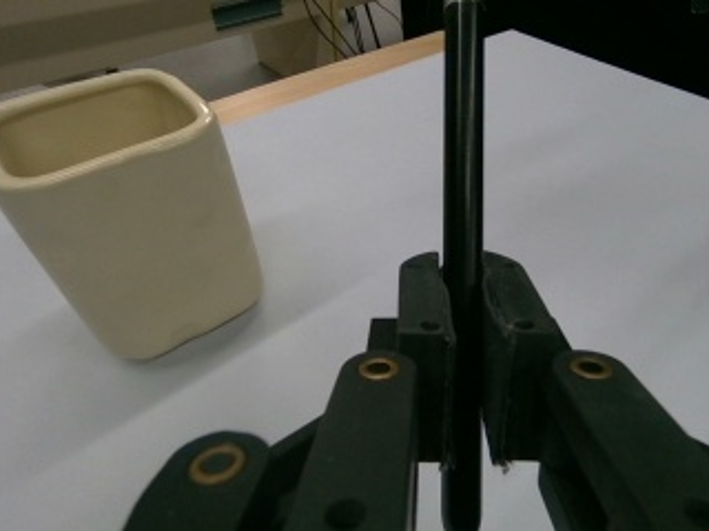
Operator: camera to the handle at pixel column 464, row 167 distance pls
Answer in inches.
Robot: About 3.0 inches
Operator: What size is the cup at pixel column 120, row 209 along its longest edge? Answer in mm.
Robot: About 126 millimeters
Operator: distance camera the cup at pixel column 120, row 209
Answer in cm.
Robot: About 17.7 centimeters
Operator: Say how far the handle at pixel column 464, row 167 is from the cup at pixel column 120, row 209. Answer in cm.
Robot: About 15.3 centimeters
